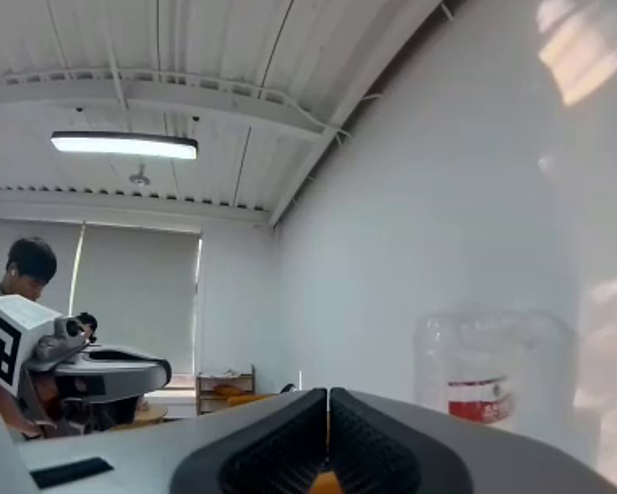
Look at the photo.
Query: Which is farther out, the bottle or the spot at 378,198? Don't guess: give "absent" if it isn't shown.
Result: spot at 378,198
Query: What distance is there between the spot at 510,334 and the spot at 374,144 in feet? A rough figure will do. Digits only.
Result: 4
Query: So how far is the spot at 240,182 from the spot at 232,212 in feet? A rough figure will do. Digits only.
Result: 2
